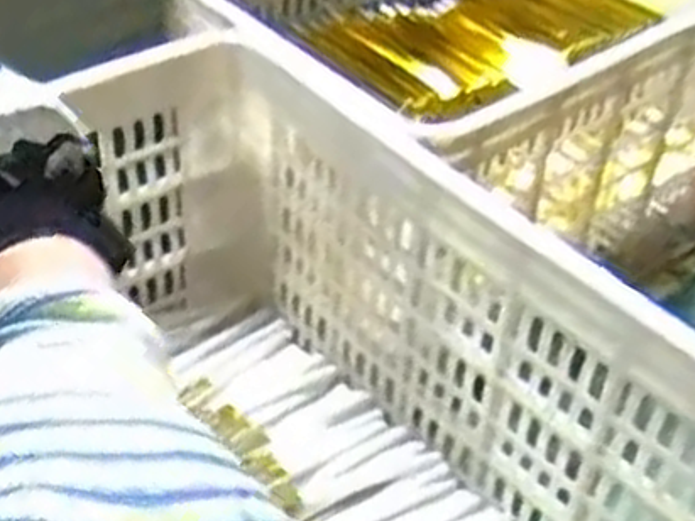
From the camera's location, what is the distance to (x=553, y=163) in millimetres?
936

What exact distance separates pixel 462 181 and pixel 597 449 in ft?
0.58

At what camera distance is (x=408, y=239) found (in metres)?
0.76

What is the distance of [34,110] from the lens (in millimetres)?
281

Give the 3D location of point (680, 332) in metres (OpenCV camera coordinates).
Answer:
(0.175, 0.038, 0.621)

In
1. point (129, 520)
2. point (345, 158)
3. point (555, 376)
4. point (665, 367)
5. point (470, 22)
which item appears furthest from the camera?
point (470, 22)

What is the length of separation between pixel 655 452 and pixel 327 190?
0.932 ft

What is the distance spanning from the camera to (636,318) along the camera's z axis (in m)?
0.64

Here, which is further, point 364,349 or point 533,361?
point 364,349

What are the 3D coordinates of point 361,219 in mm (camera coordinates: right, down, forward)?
(9, -28, 790)

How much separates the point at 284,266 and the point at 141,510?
2.266 ft

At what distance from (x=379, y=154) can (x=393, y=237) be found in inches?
2.29

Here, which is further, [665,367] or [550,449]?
[550,449]

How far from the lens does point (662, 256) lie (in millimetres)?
1138

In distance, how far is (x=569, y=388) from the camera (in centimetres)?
69.6

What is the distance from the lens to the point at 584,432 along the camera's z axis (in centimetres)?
70.1

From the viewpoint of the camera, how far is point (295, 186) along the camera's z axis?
83.9cm

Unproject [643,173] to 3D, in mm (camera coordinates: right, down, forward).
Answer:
(252, -74, 1011)

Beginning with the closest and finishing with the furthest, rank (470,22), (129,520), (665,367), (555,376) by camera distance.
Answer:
(129,520)
(665,367)
(555,376)
(470,22)

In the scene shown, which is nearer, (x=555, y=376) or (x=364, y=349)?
(x=555, y=376)

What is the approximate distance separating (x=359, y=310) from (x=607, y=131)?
0.800ft

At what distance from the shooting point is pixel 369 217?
2.560 ft

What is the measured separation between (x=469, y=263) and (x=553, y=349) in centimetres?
7.3
